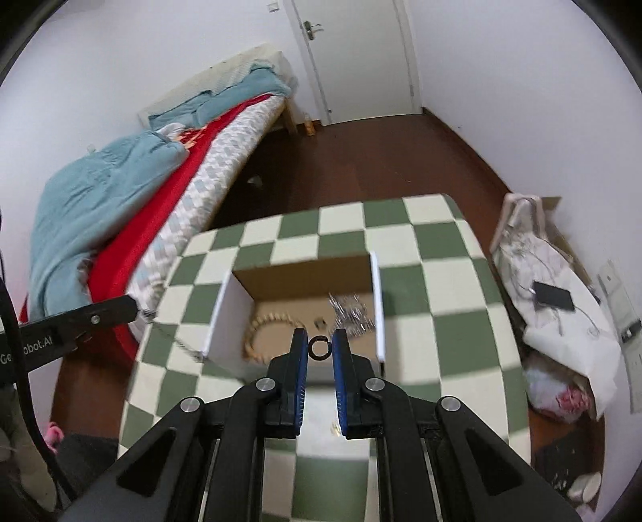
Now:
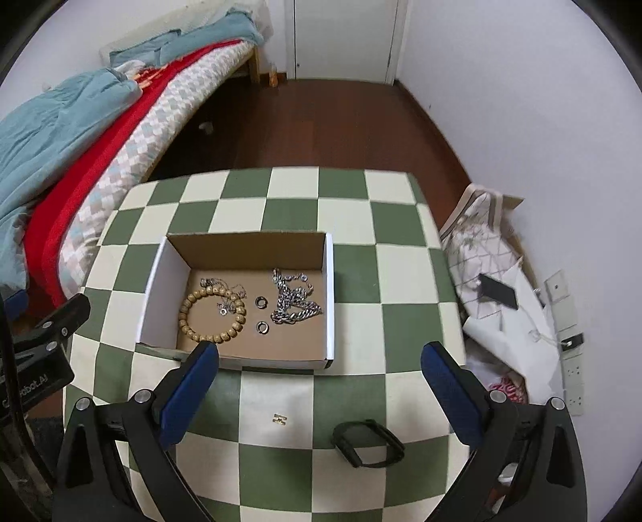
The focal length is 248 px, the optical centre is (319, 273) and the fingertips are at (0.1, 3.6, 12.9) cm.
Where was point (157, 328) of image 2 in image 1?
[225, 351]
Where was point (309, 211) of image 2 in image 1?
[358, 241]
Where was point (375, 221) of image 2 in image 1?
[419, 241]
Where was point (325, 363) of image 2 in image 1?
[379, 369]
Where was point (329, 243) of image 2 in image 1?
[375, 262]
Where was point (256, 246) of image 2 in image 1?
[312, 274]
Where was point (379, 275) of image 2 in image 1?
[427, 290]
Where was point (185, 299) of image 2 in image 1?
[250, 327]
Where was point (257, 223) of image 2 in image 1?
[312, 255]
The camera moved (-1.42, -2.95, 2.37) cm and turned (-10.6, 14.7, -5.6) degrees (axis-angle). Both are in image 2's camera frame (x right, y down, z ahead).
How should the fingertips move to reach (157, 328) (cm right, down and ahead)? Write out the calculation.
Same point in image 1: (225, 351)
Lens distortion: too large to triangulate
Estimated depth ≈ 20.9 cm
Right of the camera ≈ -16.5 cm
Down from the camera ≈ 5.6 cm
Offset = (right, down, depth) - fingertips = (-16.5, 5.6, 20.9) - (0.1, 3.6, 12.9) = (-16.6, 2.0, 8.0) cm
Between the fingers? no
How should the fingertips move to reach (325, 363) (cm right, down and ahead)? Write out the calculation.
Same point in image 1: (379, 369)
Lens distortion: small
Corrected for the turn = (379, 369) rotated by (10.6, -14.7, 5.6) degrees = (306, 319)
Disparity in y = 319 - 363 = -44 px
Pixels from centre = 319 - 273 = 46 px
Depth = (focal length × move down - pixels from centre × move ahead) / disparity = (248 × (-2.95) - 46 × 2.37) / (-44) = (-731.6 - 109.02) / (-44) = -840.62 / (-44) = 19.1 cm
Right of the camera ≈ 0.5 cm
Down from the camera ≈ 7.3 cm
Offset = (right, down, depth) - fingertips = (0.5, 7.3, 19.1) - (0.1, 3.6, 12.9) = (0.4, 3.7, 6.2) cm
Between the fingers? no
